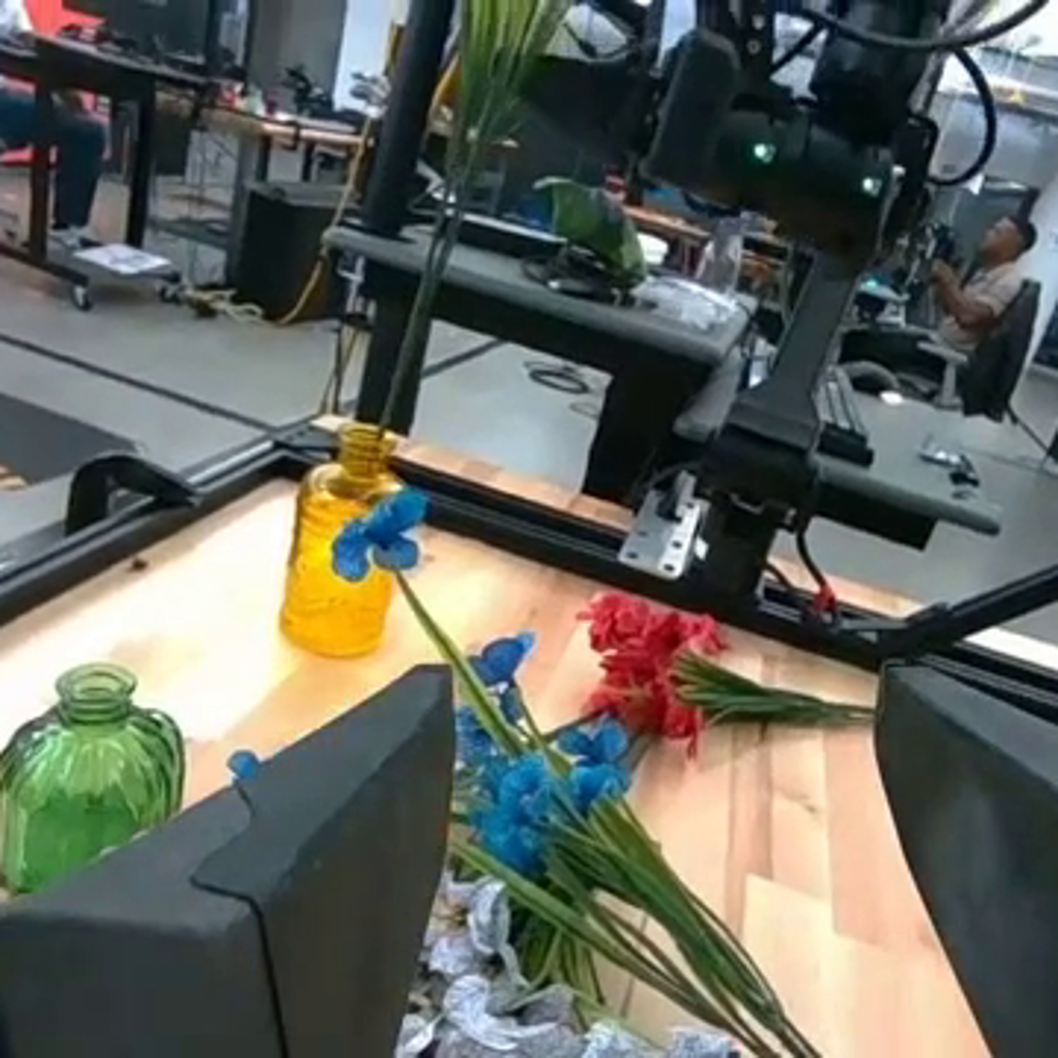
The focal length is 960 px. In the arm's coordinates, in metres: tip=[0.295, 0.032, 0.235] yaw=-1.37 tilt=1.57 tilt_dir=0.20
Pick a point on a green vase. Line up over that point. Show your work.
Green vase: pixel (83, 771)
Spot straight below the gripper: below the image
Error right in the image ≈ -0.149 m
Error up in the image ≈ 0.199 m
Image right, in the arm's axes = (cos(yaw), sin(yaw)) = (cos(-1.37), sin(-1.37)) = (0.199, -0.980)
Image up, in the arm's axes = (-sin(yaw), cos(yaw)) = (0.980, 0.199)
Move = error right × image right + error up × image up = -0.149 × (0.199, -0.980) + 0.199 × (0.980, 0.199) = (0.165, 0.186) m
New position = tip + move = (0.295, 0.032) + (0.165, 0.186) = (0.460, 0.218) m
Distance to move = √(0.165² + 0.186²) = 0.249 m
Already lined up (within 0.02 m)? 0.249 ≥ 0.02, so no
